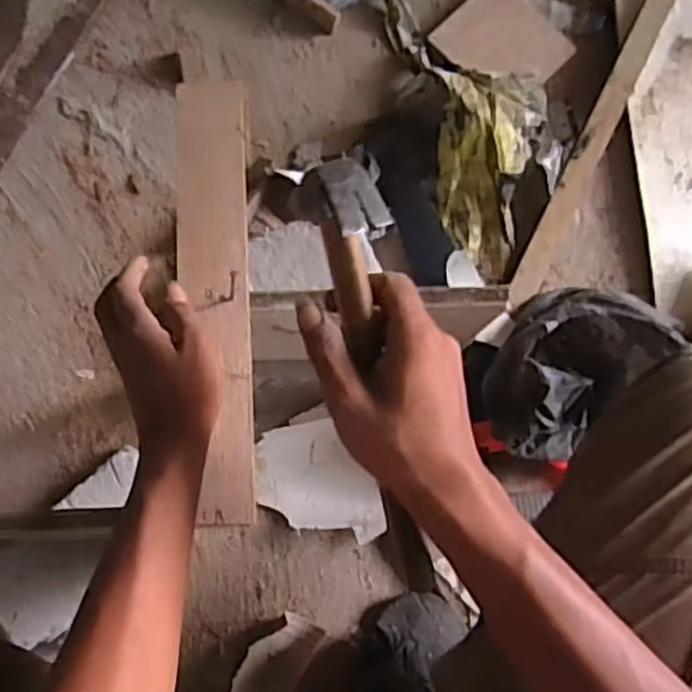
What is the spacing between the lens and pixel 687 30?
0.887 meters

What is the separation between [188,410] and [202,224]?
0.530 feet

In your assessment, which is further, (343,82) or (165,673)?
(343,82)

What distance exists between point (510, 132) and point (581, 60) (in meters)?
0.169

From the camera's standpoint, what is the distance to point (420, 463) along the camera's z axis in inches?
14.51

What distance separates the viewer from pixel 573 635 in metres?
0.354

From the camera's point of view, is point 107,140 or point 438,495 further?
point 107,140

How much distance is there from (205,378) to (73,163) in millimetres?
432

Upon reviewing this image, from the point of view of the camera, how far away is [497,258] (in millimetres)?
802

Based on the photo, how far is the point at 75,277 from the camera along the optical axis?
0.721 meters

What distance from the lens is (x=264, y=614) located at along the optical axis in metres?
0.681

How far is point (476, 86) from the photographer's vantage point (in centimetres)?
78.3

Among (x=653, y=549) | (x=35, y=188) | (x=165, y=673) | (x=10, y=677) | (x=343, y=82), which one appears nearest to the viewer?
(x=165, y=673)

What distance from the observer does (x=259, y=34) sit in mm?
832

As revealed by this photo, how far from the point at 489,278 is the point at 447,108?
0.590ft

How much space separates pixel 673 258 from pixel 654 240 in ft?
0.089

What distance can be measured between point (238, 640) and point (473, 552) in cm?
38.9

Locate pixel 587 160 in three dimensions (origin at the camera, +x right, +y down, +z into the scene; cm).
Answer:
(24.4, -19.1, 82.1)

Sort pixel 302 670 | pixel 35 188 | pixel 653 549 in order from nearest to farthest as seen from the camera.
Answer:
pixel 653 549, pixel 302 670, pixel 35 188

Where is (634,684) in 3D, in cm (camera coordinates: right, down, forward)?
(13.2, 16.1, 35.0)

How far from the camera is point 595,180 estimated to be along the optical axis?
33.01 inches

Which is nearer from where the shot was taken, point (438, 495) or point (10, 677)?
point (438, 495)

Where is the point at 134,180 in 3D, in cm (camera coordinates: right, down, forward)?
(-23.7, -18.1, 76.7)
